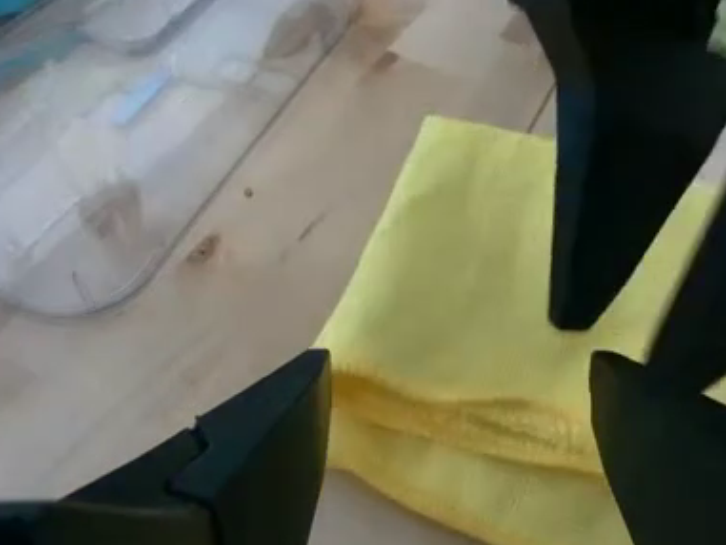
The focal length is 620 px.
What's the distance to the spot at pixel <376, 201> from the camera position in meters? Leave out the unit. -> 0.254
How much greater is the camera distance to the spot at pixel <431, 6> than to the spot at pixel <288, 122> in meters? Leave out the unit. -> 0.065
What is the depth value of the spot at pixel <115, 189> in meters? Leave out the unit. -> 0.253
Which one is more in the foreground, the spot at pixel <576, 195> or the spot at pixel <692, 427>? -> spot at pixel <692, 427>
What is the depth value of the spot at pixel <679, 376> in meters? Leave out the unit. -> 0.109
